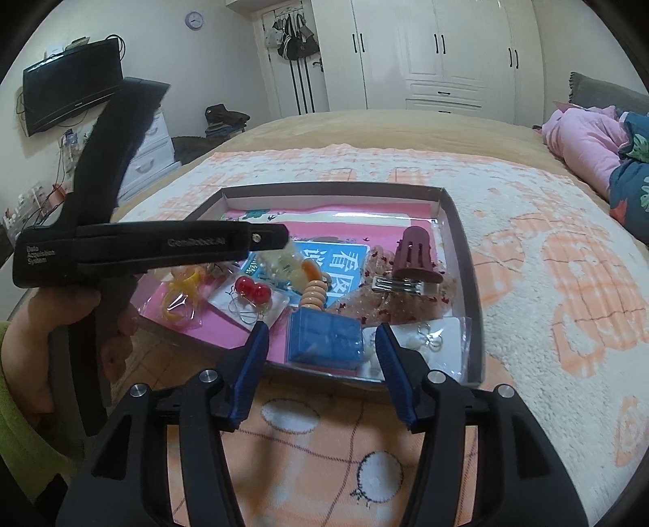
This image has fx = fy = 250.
- What depth would a depth sensor at the camera report for the surface at (278,111)? Roughly is fine. Use a full sentence.
- In camera coordinates, the surface at (278,111) has a depth of 290 cm.
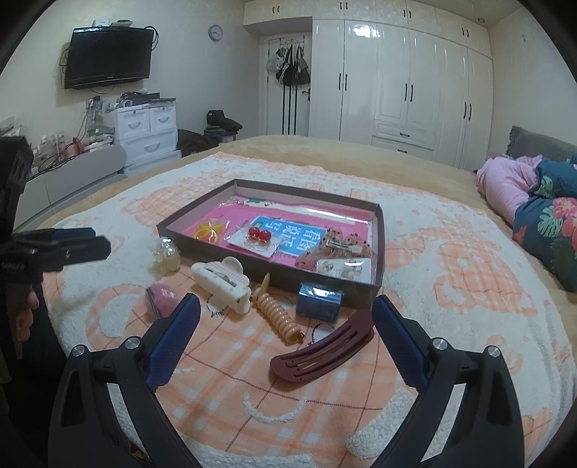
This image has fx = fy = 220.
- What depth would a depth sensor at the camera report for the surface at (104,228)? Roughly is fine. Use a full sentence.
- In camera coordinates, the surface at (104,228) has a depth of 33 cm.
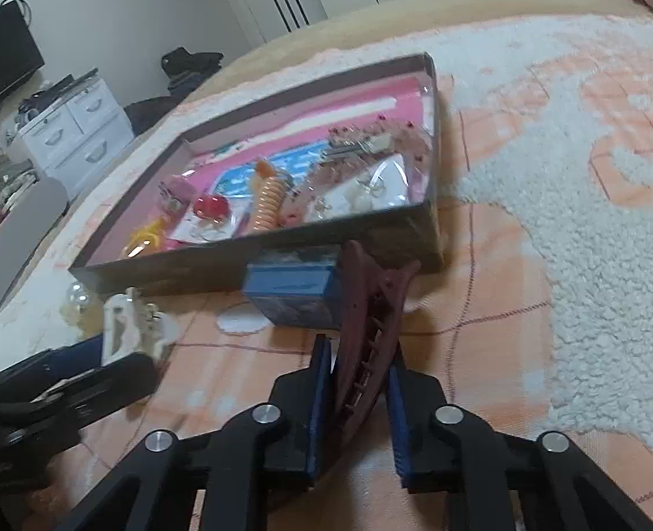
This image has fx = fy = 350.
- What depth would a depth sensor at the camera report for the surface at (586,310)? Roughly is fine. Use a full sentence.
- In camera coordinates, the surface at (586,310) has a depth of 10 cm.
